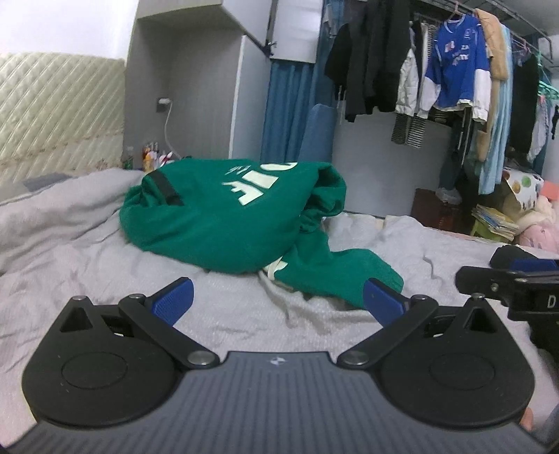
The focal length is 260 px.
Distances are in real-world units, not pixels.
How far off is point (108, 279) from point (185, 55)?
1.499 meters

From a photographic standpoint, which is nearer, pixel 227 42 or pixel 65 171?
pixel 65 171

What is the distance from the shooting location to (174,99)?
4.662ft

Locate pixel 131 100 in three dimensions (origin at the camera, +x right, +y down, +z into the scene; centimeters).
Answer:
(-78.9, -64.4, 111.2)

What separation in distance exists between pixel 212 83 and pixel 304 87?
0.952m

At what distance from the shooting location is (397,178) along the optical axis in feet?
7.467

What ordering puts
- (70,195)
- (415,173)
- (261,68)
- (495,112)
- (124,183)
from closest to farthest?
1. (70,195)
2. (124,183)
3. (495,112)
4. (261,68)
5. (415,173)

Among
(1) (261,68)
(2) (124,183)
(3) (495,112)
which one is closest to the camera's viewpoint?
(2) (124,183)

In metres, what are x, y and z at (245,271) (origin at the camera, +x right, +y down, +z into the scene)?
(-0.070, 0.089, 0.484)

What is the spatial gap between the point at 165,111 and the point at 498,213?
7.675 feet

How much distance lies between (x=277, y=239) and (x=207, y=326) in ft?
0.720

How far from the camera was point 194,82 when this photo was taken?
1378 mm

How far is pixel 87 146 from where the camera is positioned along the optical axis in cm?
86.3

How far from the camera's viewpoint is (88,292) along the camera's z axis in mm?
338

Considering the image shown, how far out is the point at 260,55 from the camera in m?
1.614

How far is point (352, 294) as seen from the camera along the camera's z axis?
1.323 feet

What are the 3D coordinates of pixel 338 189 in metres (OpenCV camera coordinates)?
(0.137, -0.084, 0.643)

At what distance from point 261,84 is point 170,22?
0.909 metres

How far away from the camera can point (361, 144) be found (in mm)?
2185

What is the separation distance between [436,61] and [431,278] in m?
1.619

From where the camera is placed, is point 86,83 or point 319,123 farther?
point 319,123

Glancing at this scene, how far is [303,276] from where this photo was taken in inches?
17.80

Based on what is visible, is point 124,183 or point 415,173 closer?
point 124,183
